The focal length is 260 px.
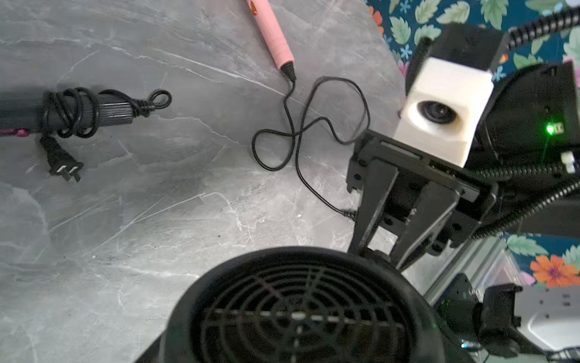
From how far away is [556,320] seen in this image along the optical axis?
0.297 metres

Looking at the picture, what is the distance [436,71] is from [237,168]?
0.299 meters

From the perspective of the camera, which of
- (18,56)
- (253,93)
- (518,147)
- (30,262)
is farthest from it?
(253,93)

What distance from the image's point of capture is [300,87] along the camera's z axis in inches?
19.08

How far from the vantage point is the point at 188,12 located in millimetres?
421

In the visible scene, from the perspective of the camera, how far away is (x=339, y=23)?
58.8 centimetres

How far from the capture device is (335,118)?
1.648 feet

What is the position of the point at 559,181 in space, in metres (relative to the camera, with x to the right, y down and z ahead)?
(0.215, 0.000, 0.195)

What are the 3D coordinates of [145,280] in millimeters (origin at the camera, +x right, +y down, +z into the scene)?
(-159, 103, 306)

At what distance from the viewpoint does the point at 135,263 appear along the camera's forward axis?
0.306m

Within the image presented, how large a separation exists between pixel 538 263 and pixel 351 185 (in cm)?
76.5

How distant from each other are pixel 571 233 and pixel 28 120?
515mm

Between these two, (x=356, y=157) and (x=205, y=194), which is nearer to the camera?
(x=356, y=157)

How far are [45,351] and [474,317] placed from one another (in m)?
0.555

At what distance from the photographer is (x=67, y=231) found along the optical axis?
28.8 centimetres

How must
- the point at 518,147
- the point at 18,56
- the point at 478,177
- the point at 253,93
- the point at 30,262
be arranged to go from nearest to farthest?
the point at 478,177, the point at 518,147, the point at 30,262, the point at 18,56, the point at 253,93

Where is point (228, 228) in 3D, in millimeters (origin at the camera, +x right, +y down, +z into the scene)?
(-82, 58, 360)

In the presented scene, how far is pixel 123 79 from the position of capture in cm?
35.1

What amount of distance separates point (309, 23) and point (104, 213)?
1.594 ft

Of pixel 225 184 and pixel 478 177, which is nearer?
pixel 478 177

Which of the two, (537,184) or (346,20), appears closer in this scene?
(537,184)

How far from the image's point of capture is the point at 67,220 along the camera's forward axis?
0.290 m

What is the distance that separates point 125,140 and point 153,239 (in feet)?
0.389
